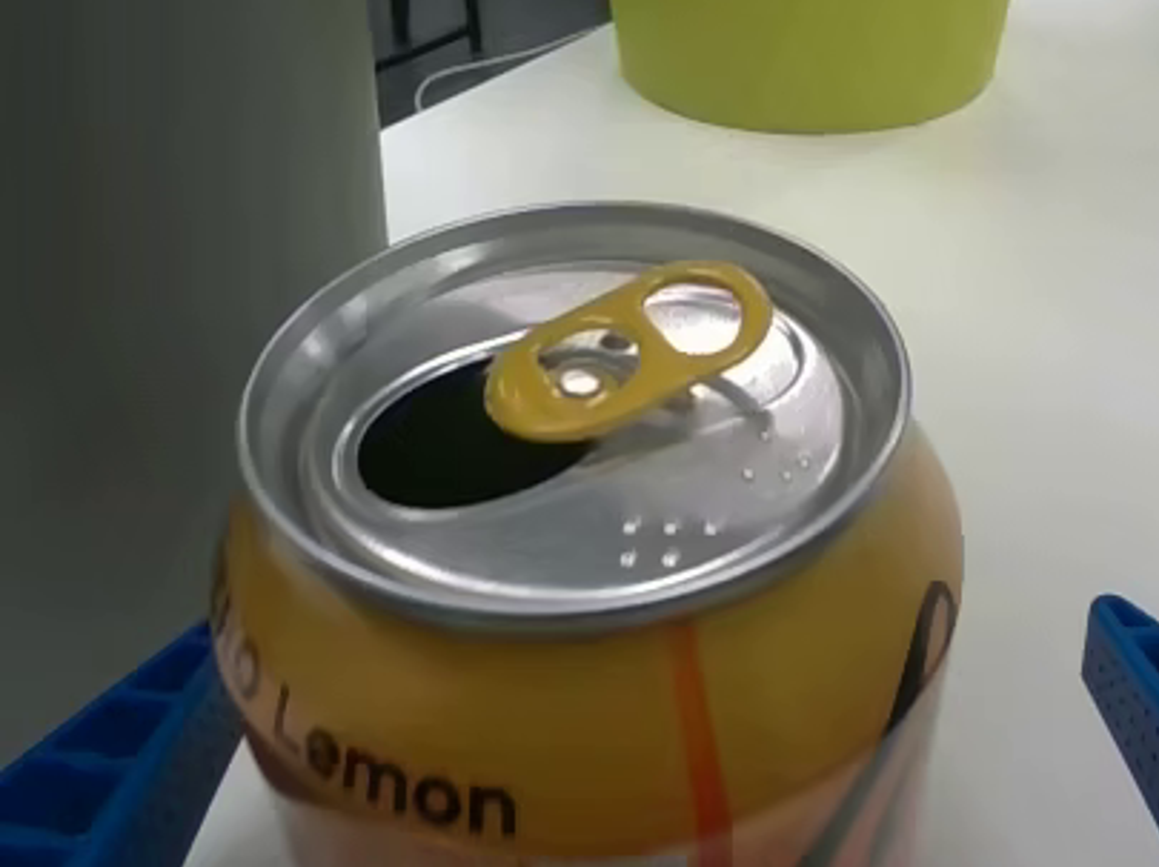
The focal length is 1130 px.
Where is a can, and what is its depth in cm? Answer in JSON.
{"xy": [588, 693], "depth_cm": 7.6}
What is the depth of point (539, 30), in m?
2.58
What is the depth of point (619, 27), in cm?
45.1
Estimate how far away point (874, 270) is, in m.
0.34
